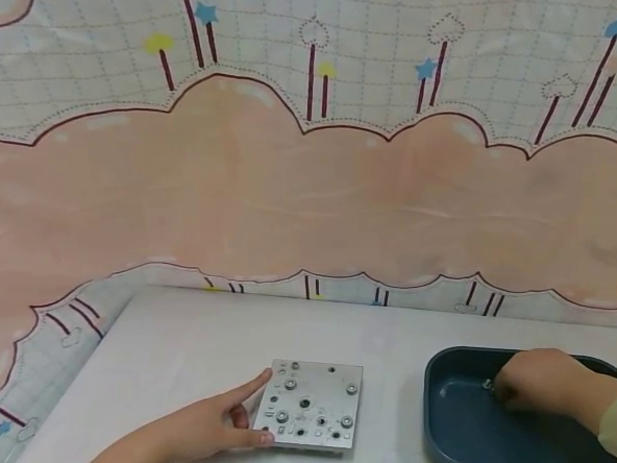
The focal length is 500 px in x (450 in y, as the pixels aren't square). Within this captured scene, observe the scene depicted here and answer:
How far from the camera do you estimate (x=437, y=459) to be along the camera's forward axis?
54.7 cm

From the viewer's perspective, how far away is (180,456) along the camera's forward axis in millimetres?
512

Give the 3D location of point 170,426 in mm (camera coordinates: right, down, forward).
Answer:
(-132, 209, 504)

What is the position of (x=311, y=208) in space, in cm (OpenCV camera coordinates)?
(0.4, -3.0, 60.3)

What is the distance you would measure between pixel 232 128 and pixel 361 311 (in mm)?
375

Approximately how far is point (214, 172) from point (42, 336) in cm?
31.2

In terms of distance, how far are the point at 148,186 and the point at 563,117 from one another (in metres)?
0.451

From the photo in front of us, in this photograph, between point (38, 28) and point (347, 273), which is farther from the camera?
point (347, 273)

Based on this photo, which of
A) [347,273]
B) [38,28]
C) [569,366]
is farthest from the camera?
[347,273]

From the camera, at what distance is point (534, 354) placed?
0.540 m

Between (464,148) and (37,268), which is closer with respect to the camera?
(464,148)

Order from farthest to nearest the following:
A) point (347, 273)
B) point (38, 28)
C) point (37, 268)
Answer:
1. point (347, 273)
2. point (37, 268)
3. point (38, 28)

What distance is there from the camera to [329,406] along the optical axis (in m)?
0.580

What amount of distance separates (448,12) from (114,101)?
31.4 centimetres

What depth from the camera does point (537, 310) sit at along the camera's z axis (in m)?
0.682

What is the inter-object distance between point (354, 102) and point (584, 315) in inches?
19.37

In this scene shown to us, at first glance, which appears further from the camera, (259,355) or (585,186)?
(259,355)

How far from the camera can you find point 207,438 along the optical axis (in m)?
0.522

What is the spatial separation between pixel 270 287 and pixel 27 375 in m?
0.317

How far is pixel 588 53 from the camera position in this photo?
410 mm

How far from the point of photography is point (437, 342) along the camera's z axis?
27.41 inches

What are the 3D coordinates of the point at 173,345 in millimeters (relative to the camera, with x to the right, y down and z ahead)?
(-188, 177, 734)

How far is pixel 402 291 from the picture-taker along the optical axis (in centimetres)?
72.3
